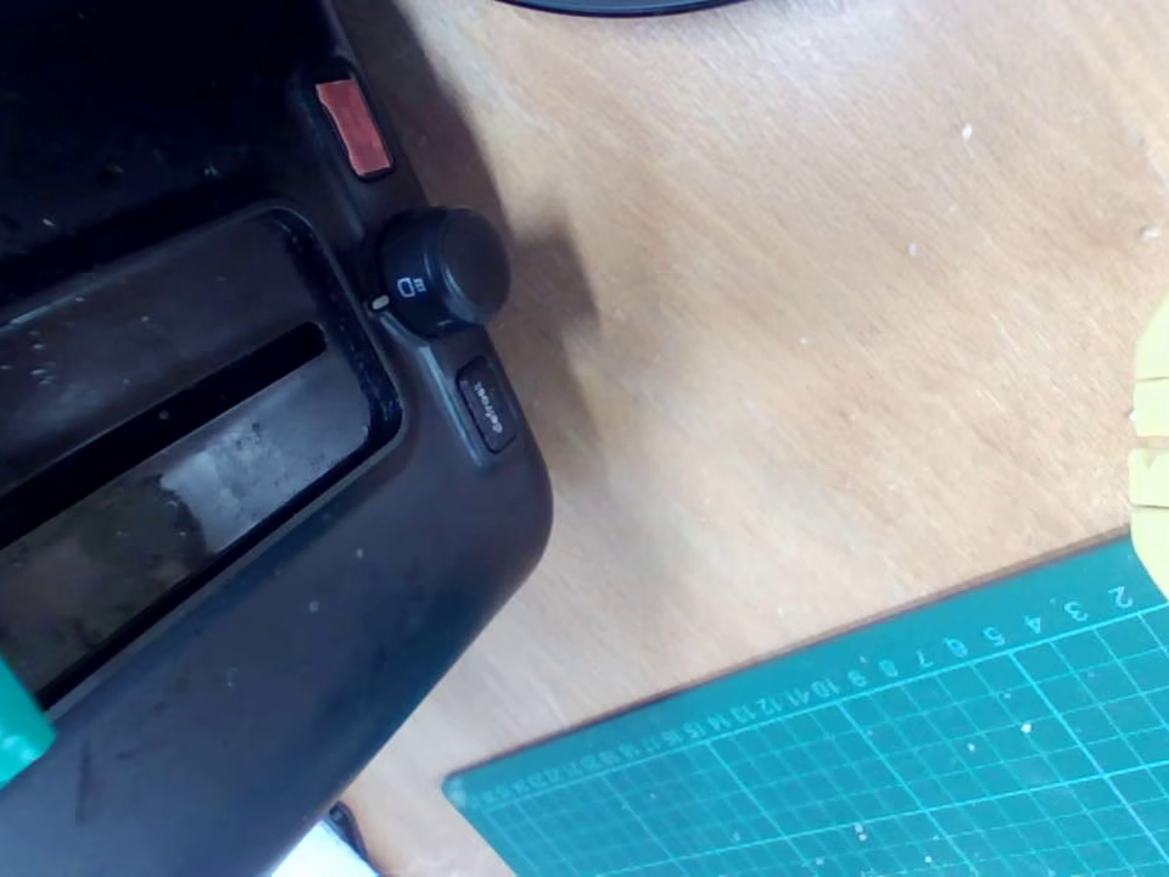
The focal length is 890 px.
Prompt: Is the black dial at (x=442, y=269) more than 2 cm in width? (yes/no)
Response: yes

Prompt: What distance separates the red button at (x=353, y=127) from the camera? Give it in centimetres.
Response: 30.5 cm

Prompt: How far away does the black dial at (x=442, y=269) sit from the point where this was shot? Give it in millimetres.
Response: 295 mm

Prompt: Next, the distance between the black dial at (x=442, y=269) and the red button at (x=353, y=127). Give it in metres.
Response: 0.059 m

